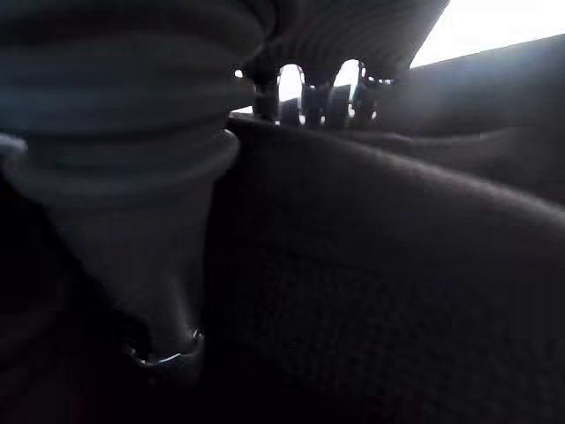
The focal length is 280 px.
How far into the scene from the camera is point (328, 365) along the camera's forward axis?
0.062m

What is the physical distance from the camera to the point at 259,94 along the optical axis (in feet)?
0.356

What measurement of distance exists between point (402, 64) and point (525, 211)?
0.066 m

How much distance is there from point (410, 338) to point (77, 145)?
74 mm

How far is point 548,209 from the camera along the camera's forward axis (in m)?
0.065

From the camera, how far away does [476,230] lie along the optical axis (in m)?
0.065

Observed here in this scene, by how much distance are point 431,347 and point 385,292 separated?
1.4cm

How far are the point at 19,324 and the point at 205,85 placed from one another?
60 millimetres

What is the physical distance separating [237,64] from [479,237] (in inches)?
2.64

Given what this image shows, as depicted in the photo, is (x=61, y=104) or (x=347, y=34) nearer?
(x=61, y=104)

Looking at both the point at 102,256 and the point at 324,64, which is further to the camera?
the point at 324,64

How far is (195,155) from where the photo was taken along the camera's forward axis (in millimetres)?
58

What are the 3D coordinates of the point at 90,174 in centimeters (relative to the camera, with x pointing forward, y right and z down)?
(4.9, -3.2, -0.9)

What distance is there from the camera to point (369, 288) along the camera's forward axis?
6.7 centimetres

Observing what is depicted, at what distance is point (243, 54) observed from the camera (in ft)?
0.212

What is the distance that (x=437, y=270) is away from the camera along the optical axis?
2.51 inches

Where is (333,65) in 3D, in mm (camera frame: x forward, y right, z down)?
(97, 21, -55)

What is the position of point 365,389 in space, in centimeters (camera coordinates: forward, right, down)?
(5.8, 1.9, 3.4)

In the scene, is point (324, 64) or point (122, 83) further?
point (324, 64)

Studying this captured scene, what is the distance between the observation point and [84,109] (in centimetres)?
4.4
